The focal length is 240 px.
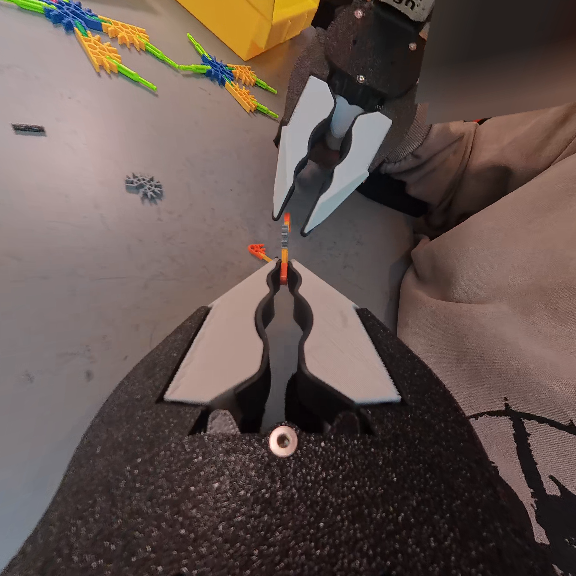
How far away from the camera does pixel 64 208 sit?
0.144 m

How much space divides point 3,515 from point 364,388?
14.6cm

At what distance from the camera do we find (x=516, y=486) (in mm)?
147

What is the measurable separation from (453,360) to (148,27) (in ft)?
1.388

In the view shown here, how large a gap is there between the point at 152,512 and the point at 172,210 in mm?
178

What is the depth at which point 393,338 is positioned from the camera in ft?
0.275

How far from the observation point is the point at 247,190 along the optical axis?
0.225 metres

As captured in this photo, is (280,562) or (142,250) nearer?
(280,562)

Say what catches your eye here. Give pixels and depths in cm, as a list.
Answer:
- small cross-shaped assembly (284, 249): 15.2 cm
- table (93, 280): 13.7 cm

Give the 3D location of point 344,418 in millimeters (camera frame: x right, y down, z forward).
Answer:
(14, 32, 60)

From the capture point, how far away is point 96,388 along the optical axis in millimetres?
120

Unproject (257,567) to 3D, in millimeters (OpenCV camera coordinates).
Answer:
(-5, 43, 37)

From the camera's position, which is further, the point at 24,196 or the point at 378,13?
the point at 378,13

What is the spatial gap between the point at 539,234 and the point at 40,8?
1.407ft

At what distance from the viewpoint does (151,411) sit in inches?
2.41

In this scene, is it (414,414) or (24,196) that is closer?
(414,414)

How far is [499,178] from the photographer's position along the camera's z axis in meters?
0.289

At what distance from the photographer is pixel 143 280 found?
0.150m
